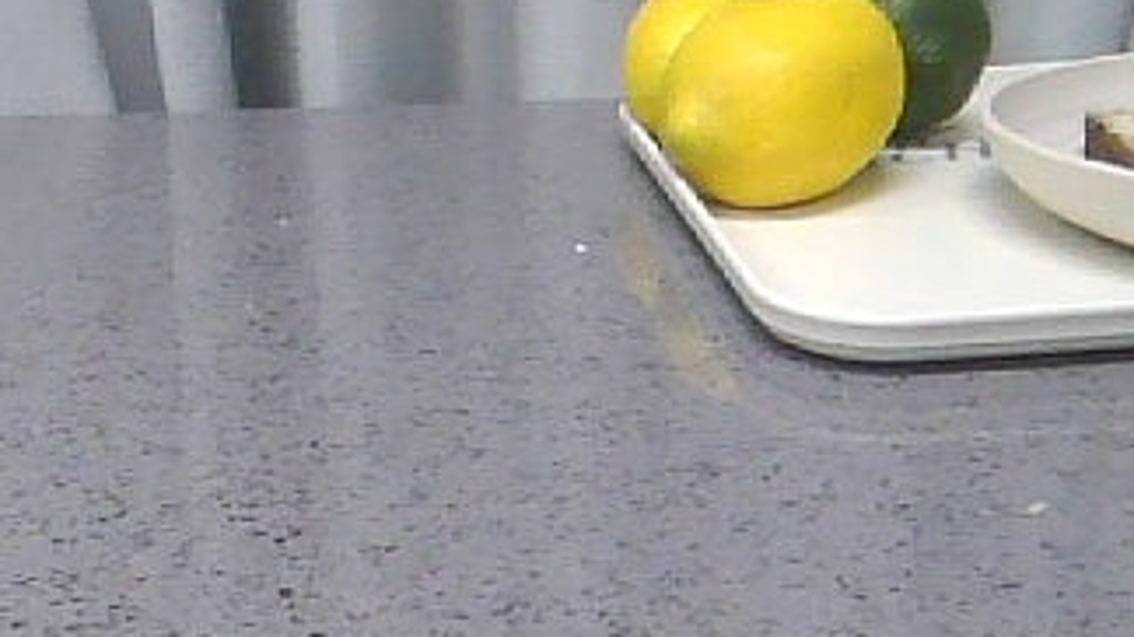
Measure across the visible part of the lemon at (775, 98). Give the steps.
Real size ≈ 7.2 cm
Endpoints: (663, 98), (901, 98)
Size in the image = 901 − 663 = 238 px
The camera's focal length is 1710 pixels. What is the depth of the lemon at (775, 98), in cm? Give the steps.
Distance = focal length × real size / size in the image = 1710 × 7.2 / 238 = 51.7 cm
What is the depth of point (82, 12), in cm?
67.8
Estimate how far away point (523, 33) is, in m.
0.685
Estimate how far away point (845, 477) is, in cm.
35.3
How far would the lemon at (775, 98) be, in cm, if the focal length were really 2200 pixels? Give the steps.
Distance = focal length × real size / size in the image = 2200 × 7.2 / 238 = 66.6 cm
